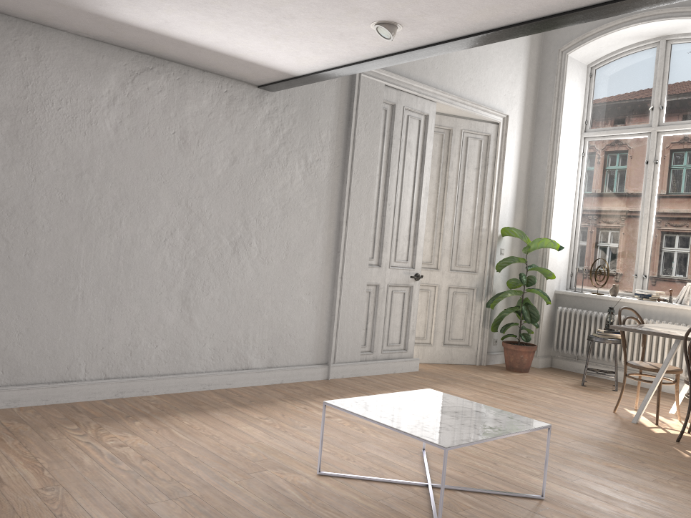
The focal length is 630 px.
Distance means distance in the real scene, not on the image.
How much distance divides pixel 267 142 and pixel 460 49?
203cm

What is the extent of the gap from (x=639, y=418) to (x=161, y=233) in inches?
161

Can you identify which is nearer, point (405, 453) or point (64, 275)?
point (405, 453)

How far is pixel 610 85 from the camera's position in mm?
7607

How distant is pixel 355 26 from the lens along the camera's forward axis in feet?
11.8

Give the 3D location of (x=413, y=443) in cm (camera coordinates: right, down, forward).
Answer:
(44, 119, 408)

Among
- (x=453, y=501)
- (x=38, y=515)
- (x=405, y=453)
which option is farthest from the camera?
(x=405, y=453)

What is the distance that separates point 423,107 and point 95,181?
343 cm

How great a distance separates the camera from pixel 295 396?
5.09 metres

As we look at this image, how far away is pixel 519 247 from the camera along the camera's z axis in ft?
25.4

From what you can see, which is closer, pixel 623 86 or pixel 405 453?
pixel 405 453

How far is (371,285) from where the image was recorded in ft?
20.4

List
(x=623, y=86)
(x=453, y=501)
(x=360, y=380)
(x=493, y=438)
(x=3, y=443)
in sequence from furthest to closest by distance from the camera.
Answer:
(x=623, y=86), (x=360, y=380), (x=3, y=443), (x=453, y=501), (x=493, y=438)

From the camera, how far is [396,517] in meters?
2.91

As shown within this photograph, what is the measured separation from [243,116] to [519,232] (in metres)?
3.65

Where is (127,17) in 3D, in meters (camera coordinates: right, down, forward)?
(-1.29, -1.43, 3.79)

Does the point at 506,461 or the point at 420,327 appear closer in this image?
the point at 506,461

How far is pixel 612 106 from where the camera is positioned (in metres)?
7.57

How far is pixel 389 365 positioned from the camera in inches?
250

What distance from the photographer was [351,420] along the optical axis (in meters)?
4.50

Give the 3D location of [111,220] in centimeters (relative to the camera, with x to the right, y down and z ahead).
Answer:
(-164, -27, 447)

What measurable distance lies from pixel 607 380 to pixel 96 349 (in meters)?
5.45

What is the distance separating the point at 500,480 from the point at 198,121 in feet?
10.8
